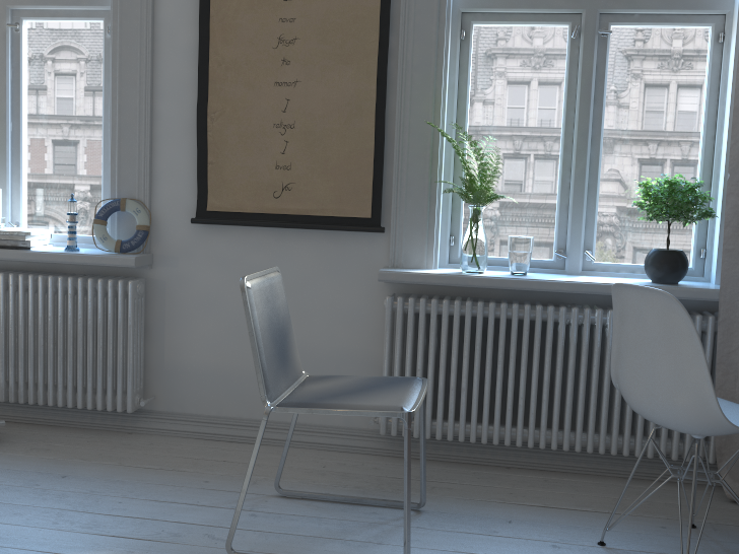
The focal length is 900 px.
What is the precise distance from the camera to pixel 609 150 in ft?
11.5

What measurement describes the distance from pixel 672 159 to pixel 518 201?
600mm

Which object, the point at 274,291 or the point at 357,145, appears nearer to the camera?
the point at 274,291

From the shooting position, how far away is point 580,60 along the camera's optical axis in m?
3.46

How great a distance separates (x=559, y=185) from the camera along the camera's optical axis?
354cm

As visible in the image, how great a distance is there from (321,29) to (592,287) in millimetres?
1416

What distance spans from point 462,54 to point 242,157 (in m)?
0.96

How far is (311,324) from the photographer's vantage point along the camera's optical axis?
11.9 ft

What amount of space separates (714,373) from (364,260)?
4.49 feet

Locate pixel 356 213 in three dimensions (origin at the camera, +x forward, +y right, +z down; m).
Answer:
(3.52, -0.05, -0.25)

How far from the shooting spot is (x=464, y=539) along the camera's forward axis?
2758 millimetres

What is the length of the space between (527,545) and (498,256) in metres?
1.26

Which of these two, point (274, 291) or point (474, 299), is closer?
point (274, 291)

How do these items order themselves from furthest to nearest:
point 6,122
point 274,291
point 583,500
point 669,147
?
point 6,122
point 669,147
point 583,500
point 274,291

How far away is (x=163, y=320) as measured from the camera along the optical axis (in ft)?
12.2

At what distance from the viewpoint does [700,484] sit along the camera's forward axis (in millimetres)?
3406

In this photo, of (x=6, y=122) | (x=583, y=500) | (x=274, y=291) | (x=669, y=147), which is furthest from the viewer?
(x=6, y=122)

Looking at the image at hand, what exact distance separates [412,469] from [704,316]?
1.22m

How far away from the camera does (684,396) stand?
246 centimetres

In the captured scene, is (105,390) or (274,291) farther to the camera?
(105,390)

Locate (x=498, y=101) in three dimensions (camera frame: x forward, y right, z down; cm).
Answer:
(356, 51, -69)

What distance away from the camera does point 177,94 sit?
11.9 feet

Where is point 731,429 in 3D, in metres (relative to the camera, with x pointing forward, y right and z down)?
(2.44, 0.97, 0.41)
